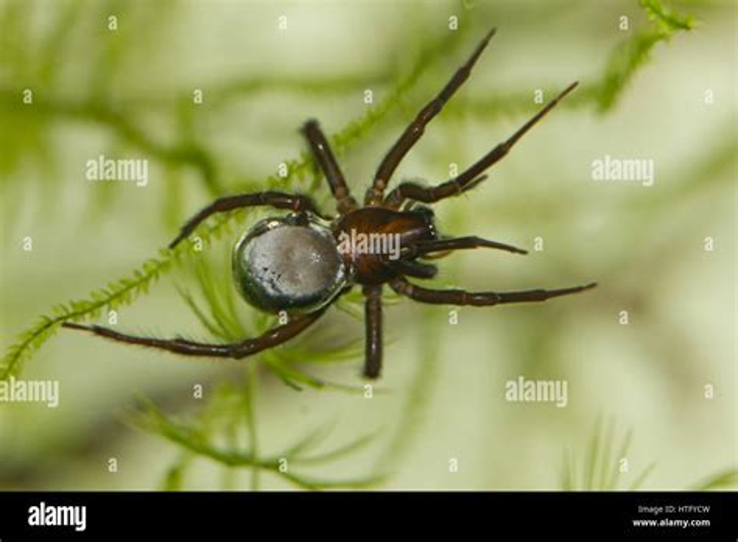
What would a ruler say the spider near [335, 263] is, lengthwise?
4.1 centimeters end to end.
